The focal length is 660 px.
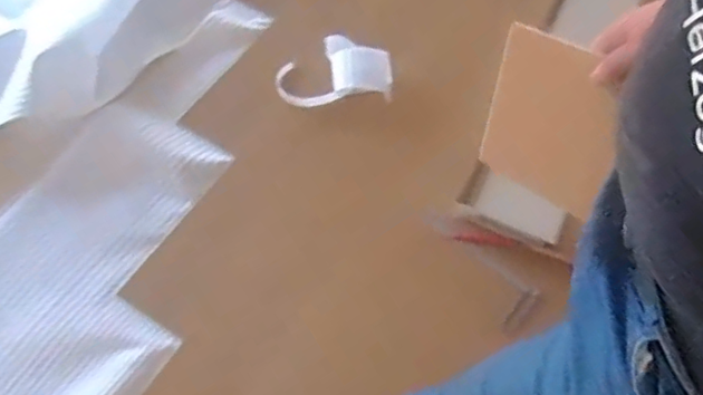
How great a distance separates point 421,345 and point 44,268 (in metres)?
0.840

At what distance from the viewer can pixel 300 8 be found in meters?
1.841

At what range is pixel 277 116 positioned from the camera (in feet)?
5.390

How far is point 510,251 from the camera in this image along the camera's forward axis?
1.456 metres

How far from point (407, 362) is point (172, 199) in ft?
2.142

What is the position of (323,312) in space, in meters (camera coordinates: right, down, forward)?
(-0.066, 0.267, 1.529)

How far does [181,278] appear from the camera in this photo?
1.463m

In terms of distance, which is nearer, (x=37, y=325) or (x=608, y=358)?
(x=608, y=358)

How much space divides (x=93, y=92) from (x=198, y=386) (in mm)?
798

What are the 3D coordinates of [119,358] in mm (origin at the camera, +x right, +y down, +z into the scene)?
(-463, 322, 1320)

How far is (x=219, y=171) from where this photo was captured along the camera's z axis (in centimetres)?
154.7

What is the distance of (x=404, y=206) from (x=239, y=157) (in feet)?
1.363

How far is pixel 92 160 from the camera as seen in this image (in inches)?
58.28

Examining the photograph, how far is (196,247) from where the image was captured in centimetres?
149.3

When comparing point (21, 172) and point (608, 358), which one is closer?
point (608, 358)

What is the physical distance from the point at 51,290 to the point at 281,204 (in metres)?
0.528

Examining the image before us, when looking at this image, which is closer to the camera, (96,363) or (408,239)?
(96,363)

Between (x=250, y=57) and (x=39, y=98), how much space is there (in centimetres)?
52.1

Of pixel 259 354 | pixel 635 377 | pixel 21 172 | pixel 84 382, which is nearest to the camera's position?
pixel 635 377

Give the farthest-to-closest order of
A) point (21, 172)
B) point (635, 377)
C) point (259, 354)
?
point (21, 172), point (259, 354), point (635, 377)

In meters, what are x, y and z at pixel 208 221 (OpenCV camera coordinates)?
(-0.328, 0.055, 1.512)

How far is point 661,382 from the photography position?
53.5 centimetres

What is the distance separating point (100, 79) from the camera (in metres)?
1.683
